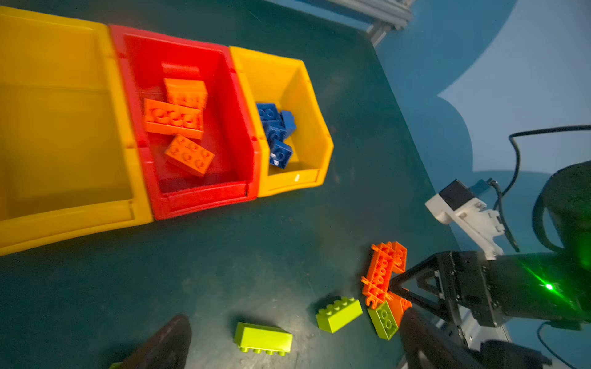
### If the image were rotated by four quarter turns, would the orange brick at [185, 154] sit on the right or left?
left

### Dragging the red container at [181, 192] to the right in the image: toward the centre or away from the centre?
toward the centre

